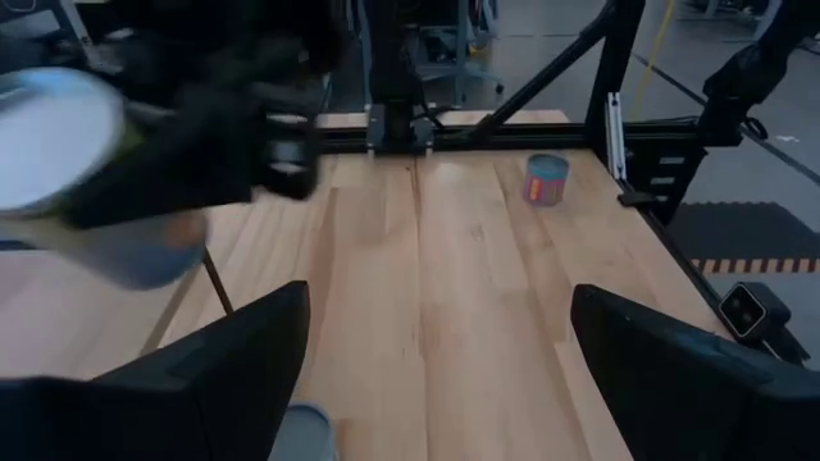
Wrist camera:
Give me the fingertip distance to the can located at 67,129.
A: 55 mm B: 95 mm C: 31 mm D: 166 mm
D
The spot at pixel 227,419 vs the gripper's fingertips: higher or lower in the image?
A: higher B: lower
B
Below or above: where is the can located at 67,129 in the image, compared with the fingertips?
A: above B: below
A
